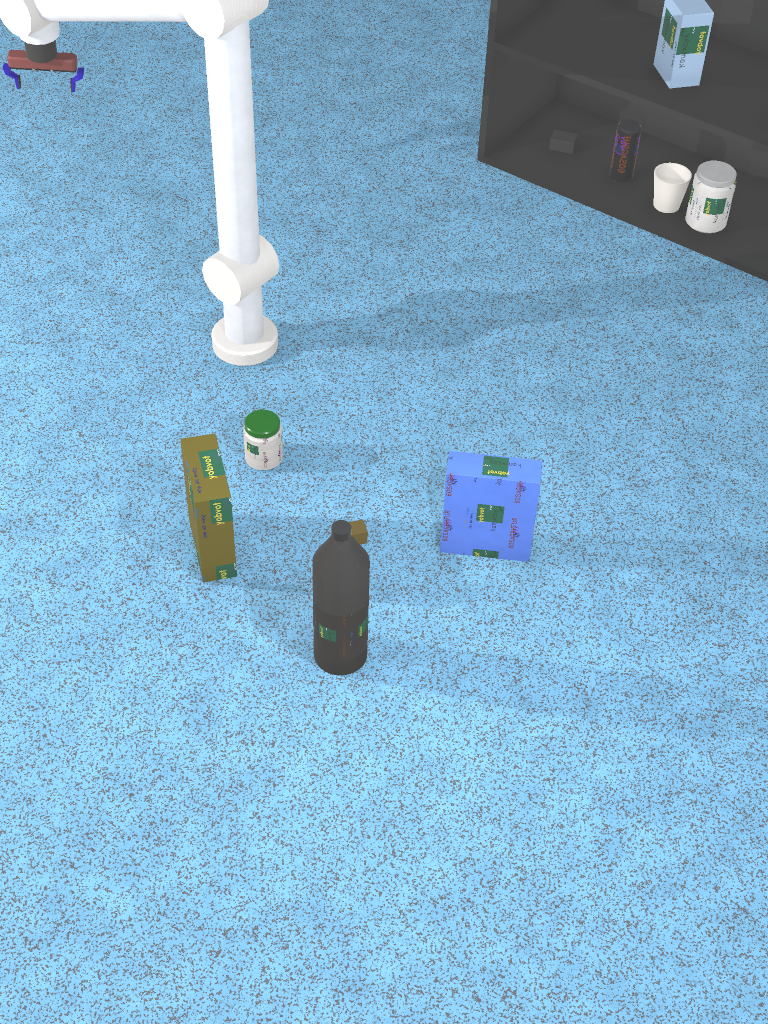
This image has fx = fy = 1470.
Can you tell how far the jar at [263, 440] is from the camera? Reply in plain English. Approximately 2.63 m.
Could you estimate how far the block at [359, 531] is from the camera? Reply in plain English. The depth is 2.55 m.
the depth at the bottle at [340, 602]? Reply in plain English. The bottle at [340, 602] sits about 2.24 m away.
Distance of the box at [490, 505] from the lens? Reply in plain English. About 2.46 m from the camera.
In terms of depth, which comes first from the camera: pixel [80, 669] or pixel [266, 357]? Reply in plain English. The nearer one is pixel [80, 669].
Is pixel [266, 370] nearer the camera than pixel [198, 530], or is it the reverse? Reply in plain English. Pixel [198, 530] is closest.
